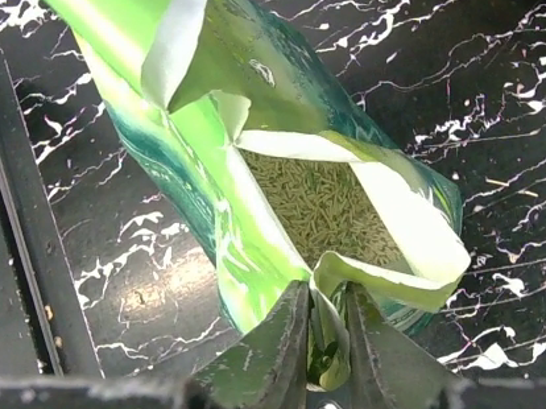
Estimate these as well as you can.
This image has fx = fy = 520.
**Question:** The green litter pouch right of the gripper?
**Answer:** no

**Question:** How far should I advance the hand so its fingertips are level with the green litter pouch? Tell me briefly.
**Answer:** 0.006 m from the fingertips.

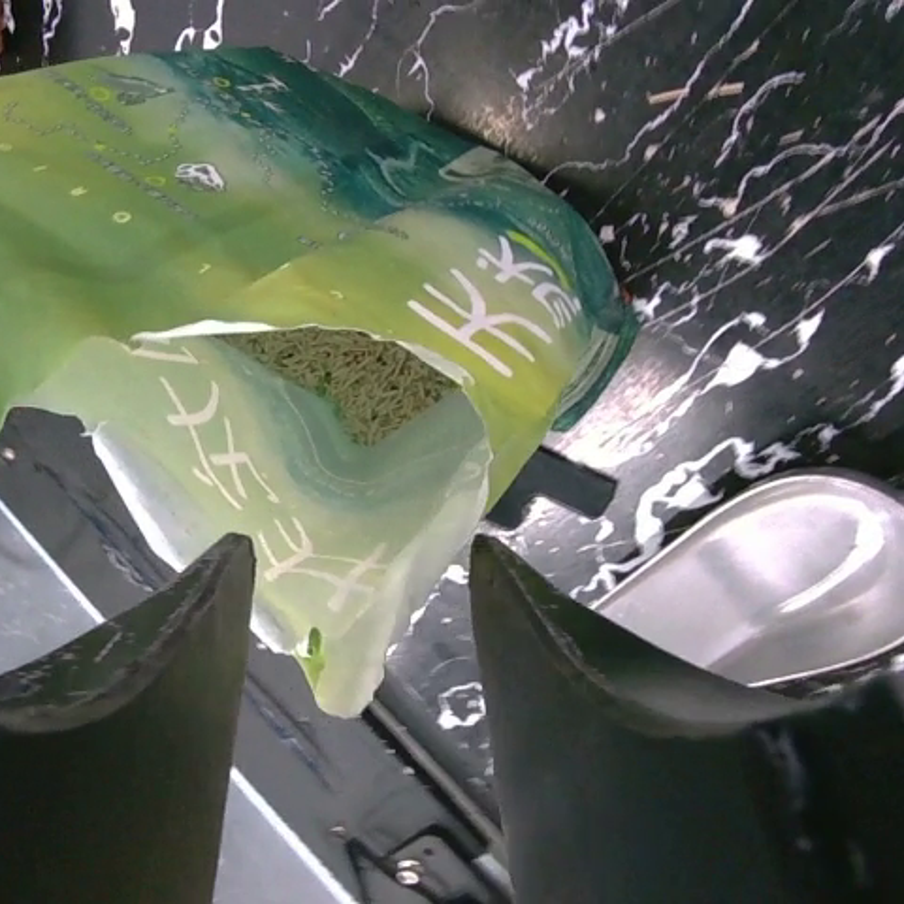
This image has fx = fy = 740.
**Question:** The green litter pouch right of the gripper?
**Answer:** no

**Question:** How far should I advance the hand so its fingertips are level with the green litter pouch? Tell me briefly.
**Answer:** 0.072 m from the fingertips.

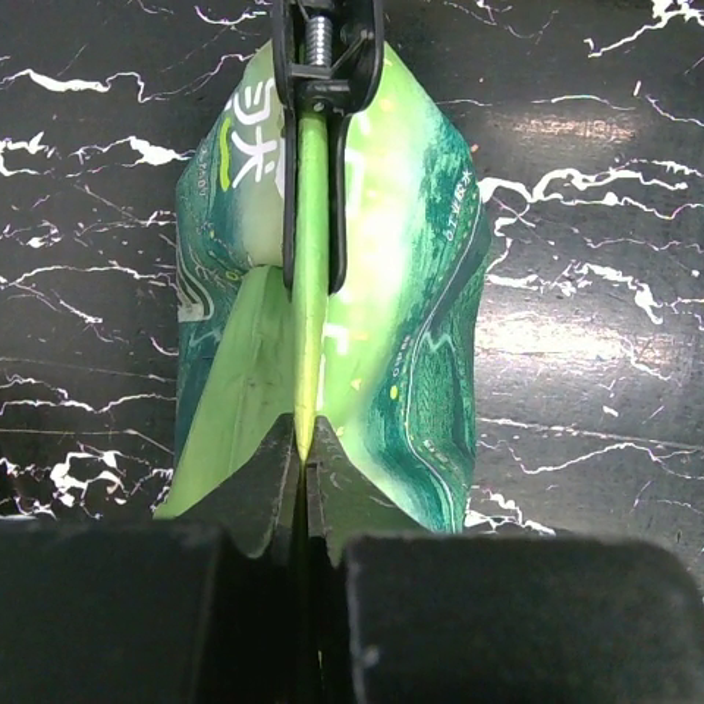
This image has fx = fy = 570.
**Question:** How far should I advance the hand so its fingertips are level with the black clip? Tell me briefly.
**Answer:** 0.061 m from the fingertips.

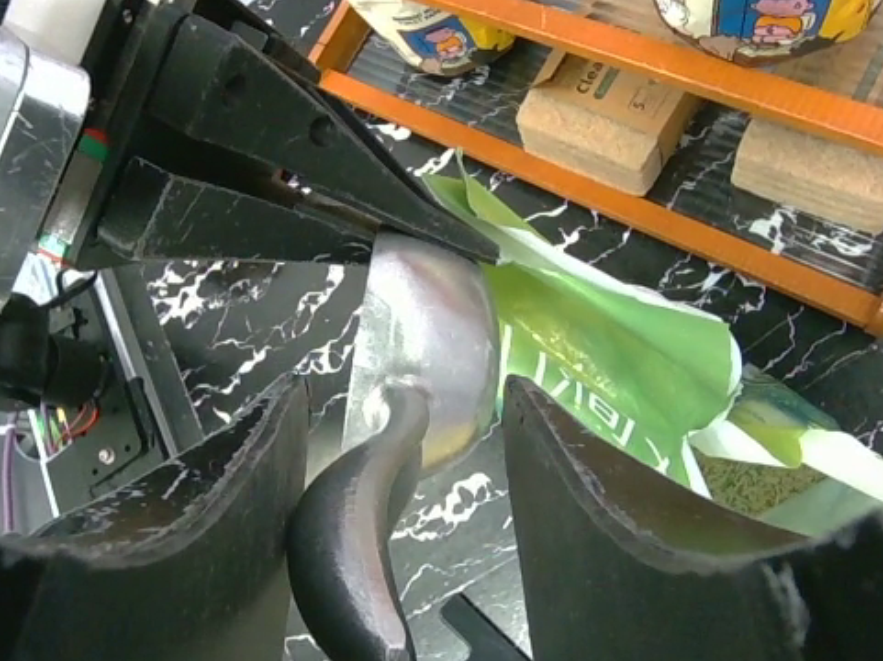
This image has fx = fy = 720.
**Question:** How far should I advance the hand so its fingertips are level with the brown box at (592, 118)? Tell me briefly.
**Answer:** 0.323 m from the fingertips.

